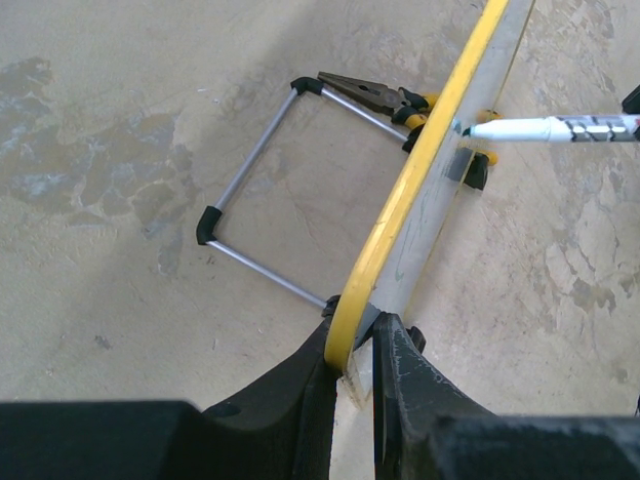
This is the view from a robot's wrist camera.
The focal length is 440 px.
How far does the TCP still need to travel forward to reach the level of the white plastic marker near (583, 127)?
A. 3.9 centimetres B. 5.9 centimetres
B
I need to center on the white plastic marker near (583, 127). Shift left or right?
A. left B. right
B
